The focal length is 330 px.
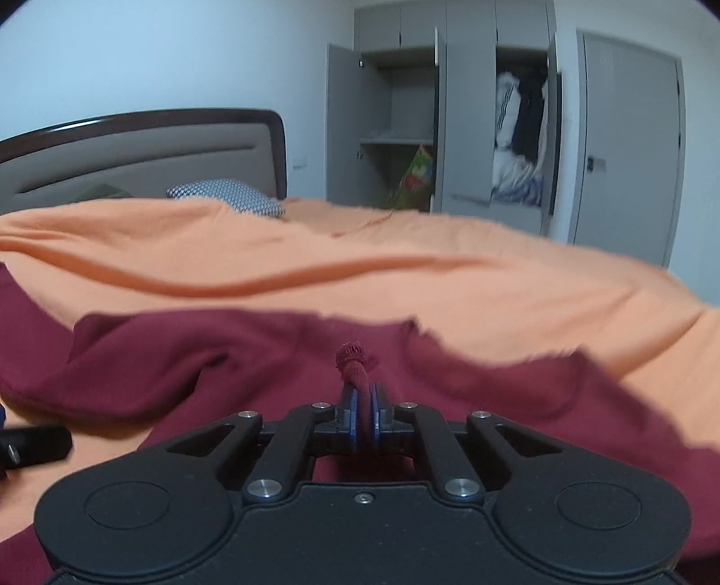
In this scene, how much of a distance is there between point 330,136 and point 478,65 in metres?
1.256

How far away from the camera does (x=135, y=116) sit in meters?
1.035

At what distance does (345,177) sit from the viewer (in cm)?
261.4

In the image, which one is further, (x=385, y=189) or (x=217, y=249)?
(x=385, y=189)

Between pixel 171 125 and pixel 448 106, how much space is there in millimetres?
1873

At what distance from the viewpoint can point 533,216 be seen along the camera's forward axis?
85.49 inches

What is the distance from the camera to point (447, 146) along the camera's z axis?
2.244 meters

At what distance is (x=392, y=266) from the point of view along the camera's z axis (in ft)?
1.546

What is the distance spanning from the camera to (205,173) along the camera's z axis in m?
1.394

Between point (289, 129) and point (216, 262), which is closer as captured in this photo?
point (216, 262)

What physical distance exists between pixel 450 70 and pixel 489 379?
2.588 metres

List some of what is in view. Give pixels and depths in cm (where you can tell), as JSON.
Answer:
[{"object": "orange bedspread", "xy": [405, 279], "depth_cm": 45.0}, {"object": "maroon sweater", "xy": [203, 360]}, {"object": "headboard", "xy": [135, 149], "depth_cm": 107.3}]

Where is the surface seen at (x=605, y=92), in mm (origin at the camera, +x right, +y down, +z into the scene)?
(1641, -1507, 1489)

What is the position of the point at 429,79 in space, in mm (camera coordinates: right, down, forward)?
(572, -2104, 2490)

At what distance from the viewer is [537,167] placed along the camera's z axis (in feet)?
6.680

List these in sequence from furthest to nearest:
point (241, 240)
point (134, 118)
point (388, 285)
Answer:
point (134, 118) → point (241, 240) → point (388, 285)

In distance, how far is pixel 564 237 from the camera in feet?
6.926

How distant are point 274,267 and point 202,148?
1341 millimetres
